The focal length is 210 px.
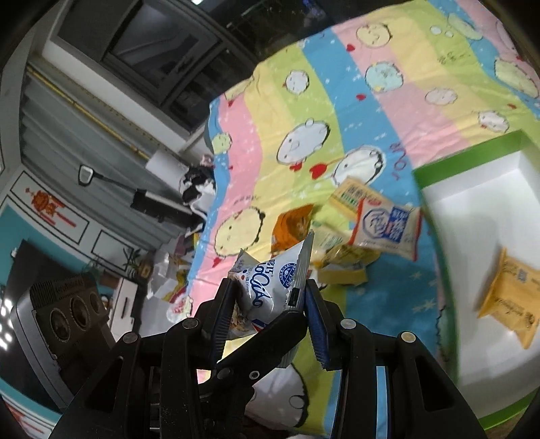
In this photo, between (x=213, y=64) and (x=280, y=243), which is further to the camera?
(x=213, y=64)

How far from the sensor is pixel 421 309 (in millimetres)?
172

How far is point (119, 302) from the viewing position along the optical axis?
1561 mm

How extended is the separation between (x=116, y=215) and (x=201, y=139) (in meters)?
1.336

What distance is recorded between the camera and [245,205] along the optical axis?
1.728 feet

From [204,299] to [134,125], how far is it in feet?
4.521

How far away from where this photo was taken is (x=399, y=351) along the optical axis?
5.4cm

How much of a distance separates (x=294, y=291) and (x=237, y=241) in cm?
37.7

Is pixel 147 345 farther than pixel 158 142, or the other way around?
pixel 158 142

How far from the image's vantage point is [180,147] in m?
1.301

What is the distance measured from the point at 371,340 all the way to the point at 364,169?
0.336m

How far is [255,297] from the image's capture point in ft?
0.351

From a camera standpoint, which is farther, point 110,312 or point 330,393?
point 110,312

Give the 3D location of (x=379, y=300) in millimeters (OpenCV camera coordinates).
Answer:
(134, 84, 217)

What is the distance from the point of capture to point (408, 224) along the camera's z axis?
218mm

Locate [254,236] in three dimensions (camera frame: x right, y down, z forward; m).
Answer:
(-0.028, 0.012, 0.442)

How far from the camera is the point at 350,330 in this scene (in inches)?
2.68

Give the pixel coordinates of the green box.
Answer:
(473, 155)
